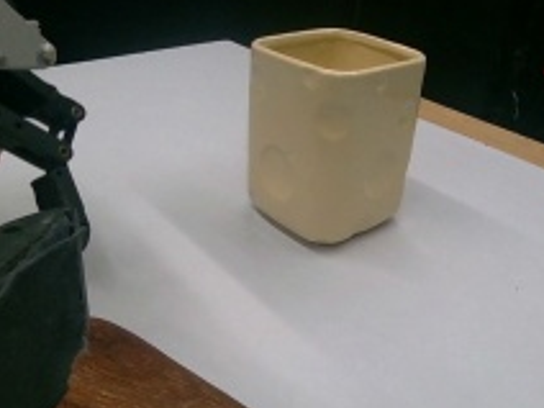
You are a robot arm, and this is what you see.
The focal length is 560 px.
Tell me the distance from the viewpoint to the spot at pixel <247, 301>.
[1] 293 millimeters [2] 455 millimeters
[1] 293 millimeters
Tell me whether the spot at pixel <324, 47> is closer to the camera than the spot at pixel <114, 316>.
[1] Yes [2] No
[2] No
Please tell me the depth of the spot at pixel <275, 319> as seen from the camera.
[1] 283 millimeters [2] 470 millimeters
[1] 283 millimeters
